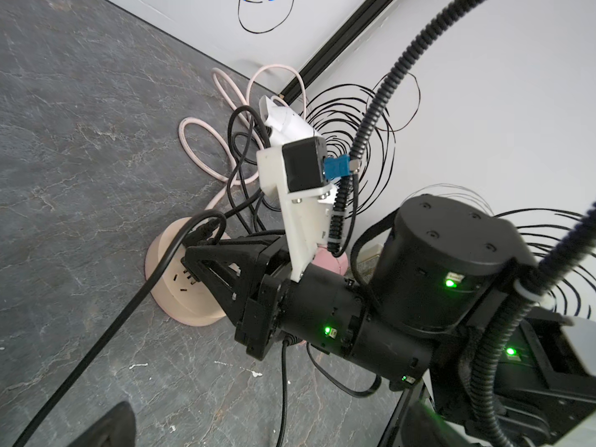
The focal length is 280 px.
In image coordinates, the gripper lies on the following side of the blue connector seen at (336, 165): left.
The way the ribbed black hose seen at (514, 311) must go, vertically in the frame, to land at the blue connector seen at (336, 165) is up.
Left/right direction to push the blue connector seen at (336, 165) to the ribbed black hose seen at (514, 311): right.
